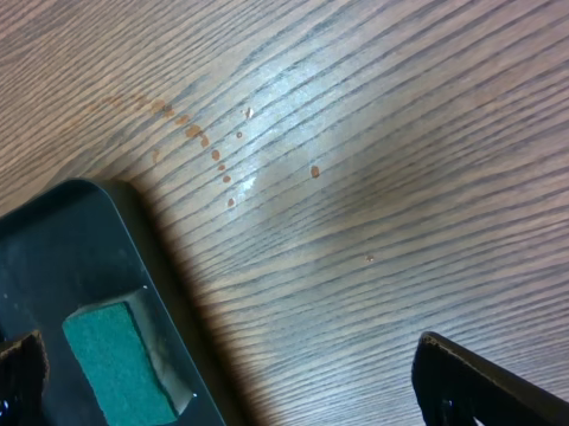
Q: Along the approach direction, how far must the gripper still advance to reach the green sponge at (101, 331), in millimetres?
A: The axial distance from the jaws to the green sponge at (101, 331) is 130mm.
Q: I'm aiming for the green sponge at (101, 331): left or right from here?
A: Aligning the TCP with the green sponge at (101, 331) requires a shift to the left.
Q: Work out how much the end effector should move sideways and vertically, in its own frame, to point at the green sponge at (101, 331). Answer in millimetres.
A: To line the gripper up with the green sponge at (101, 331) in its own frame, it should move 86mm to the left and 111mm down.
